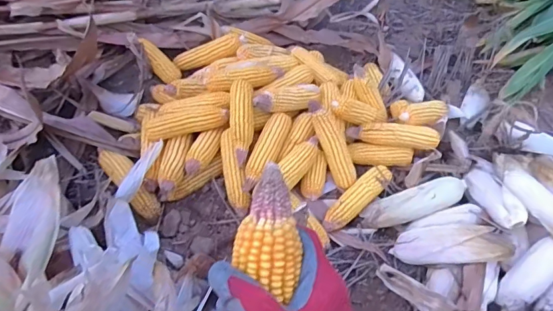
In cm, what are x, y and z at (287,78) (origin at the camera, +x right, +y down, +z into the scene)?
(3.1, -20.2, 107.8)

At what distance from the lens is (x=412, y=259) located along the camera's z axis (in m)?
0.852

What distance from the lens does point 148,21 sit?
1244 millimetres

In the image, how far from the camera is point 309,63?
3.722ft

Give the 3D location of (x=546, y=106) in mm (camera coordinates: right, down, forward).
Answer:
(856, -154, 1245)

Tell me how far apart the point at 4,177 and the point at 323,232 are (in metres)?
0.693

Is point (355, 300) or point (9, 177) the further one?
point (9, 177)

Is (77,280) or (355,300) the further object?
(355,300)

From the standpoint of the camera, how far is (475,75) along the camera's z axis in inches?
50.69

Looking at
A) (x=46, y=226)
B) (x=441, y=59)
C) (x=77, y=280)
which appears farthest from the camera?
(x=441, y=59)

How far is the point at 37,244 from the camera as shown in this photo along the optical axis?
0.705 metres

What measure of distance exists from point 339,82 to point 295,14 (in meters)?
0.272

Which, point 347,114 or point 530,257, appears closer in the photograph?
point 530,257

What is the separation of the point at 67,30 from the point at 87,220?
61.1cm

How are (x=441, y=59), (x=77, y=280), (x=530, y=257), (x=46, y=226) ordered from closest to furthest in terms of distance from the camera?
(x=77, y=280), (x=46, y=226), (x=530, y=257), (x=441, y=59)

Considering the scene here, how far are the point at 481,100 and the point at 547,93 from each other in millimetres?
285

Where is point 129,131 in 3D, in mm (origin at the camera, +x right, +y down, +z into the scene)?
(-372, -64, 1094)

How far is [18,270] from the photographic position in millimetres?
690

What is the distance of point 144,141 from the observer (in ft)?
3.261

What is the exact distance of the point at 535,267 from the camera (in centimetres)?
77.7

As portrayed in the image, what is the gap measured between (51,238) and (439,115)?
0.918 meters

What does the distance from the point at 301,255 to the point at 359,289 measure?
62.3cm

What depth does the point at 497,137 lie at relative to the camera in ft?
3.301
